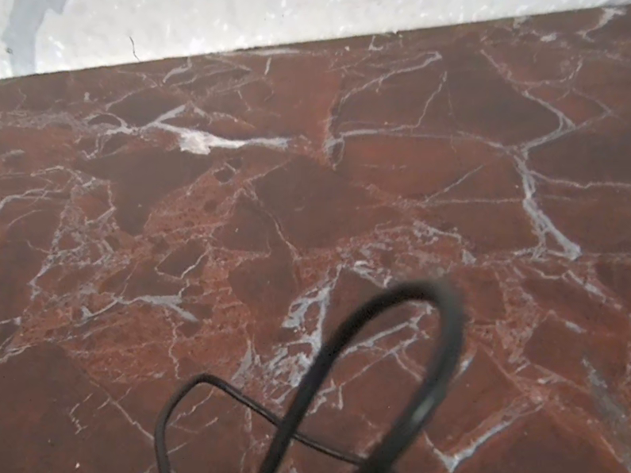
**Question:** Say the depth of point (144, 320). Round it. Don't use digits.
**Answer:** twenty-two centimetres

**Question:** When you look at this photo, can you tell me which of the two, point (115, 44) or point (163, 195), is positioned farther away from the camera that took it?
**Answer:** point (115, 44)

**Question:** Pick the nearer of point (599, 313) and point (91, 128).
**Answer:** point (599, 313)

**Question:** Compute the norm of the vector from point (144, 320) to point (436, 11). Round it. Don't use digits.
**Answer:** thirty-seven centimetres

